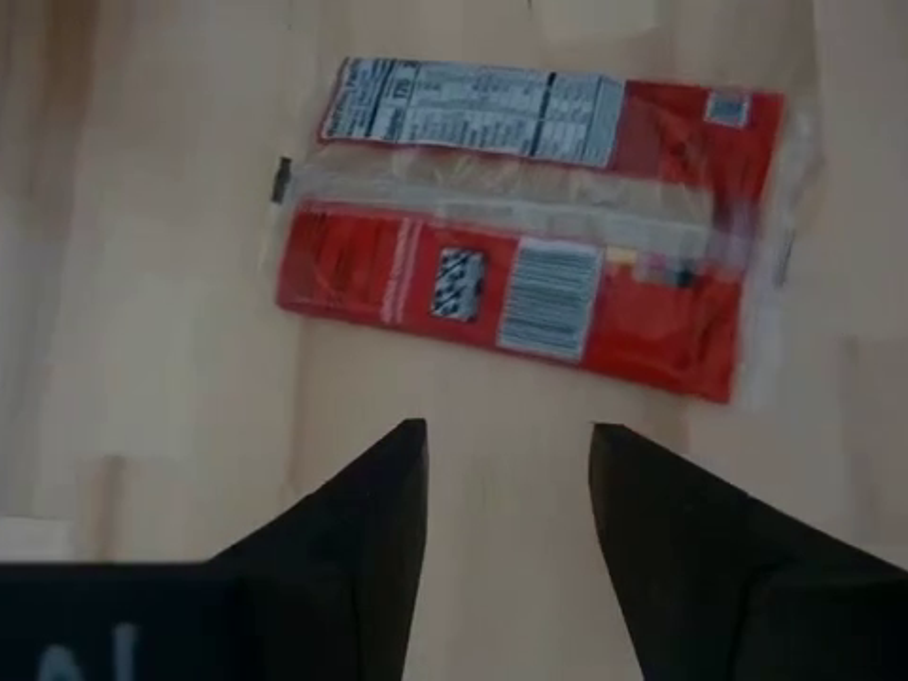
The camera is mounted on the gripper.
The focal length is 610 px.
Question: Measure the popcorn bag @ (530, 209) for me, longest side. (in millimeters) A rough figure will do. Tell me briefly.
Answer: It comes to about 177 millimetres.

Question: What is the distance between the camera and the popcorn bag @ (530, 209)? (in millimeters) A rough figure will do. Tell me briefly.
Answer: Its depth is about 216 millimetres.

